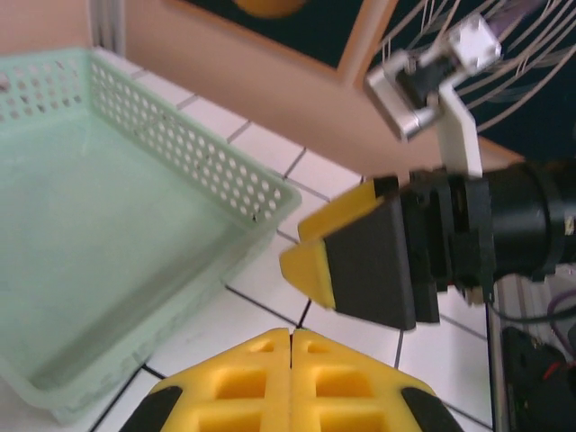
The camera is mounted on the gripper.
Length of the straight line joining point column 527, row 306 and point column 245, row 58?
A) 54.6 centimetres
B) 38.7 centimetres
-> A
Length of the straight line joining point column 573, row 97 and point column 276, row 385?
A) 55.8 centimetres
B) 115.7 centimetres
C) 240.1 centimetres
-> A
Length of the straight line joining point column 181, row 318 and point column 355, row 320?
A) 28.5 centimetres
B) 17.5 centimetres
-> B
